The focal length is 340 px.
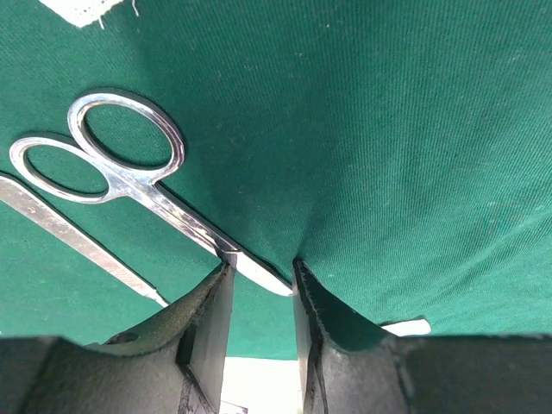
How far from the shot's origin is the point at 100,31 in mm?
64

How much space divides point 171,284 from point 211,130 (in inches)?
4.05

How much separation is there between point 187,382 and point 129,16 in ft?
0.238

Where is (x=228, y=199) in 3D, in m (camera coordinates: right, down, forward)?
(-0.017, -0.003, 0.107)

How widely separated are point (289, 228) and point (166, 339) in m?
0.061

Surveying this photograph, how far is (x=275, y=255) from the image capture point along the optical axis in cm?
13.6

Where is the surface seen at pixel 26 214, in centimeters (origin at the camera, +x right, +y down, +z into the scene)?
(-8.5, 0.1, 11.1)

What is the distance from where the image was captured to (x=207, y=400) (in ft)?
0.286

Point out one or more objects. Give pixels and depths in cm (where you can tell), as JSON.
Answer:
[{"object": "white strip", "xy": [83, 9]}, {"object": "flat steel instrument", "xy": [69, 231], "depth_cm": 12.0}, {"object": "dark green cloth", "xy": [388, 129], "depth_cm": 8.3}]

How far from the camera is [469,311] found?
191mm

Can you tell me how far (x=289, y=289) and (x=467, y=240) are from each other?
80mm

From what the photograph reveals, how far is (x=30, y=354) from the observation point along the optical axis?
3.3cm

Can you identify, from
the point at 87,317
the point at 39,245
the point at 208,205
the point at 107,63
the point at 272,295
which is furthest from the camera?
the point at 87,317

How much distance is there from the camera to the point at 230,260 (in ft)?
0.449

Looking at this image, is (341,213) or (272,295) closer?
(341,213)

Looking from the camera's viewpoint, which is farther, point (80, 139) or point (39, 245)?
point (39, 245)

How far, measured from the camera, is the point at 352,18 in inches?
2.41

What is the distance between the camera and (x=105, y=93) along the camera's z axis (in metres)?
0.074
